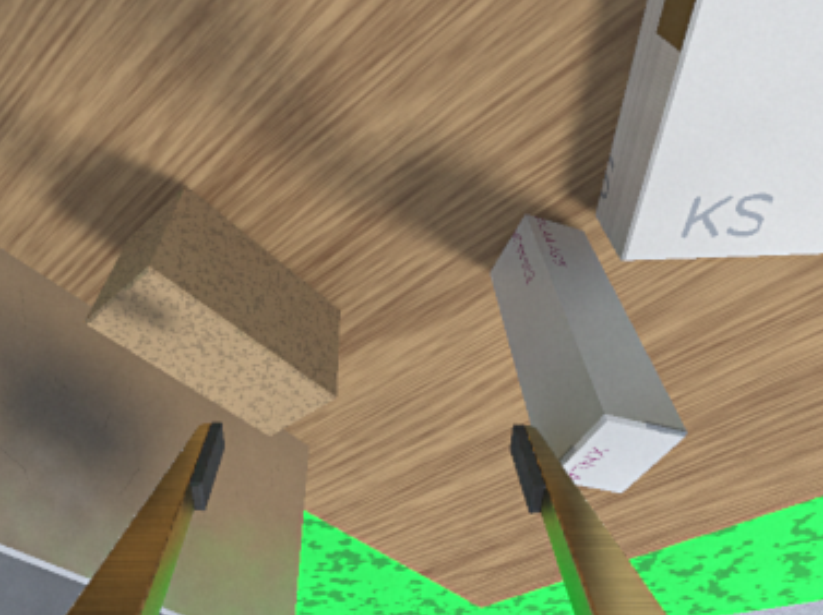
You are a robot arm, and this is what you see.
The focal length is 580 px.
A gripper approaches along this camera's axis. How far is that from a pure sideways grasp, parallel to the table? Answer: 47 degrees
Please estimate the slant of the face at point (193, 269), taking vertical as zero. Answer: 0 degrees
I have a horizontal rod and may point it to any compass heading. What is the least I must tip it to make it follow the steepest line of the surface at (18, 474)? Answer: 90 degrees
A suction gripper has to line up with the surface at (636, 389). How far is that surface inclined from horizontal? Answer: 90 degrees
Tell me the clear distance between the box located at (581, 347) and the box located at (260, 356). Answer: 5.0 cm
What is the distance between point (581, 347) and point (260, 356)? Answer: 7.9 cm
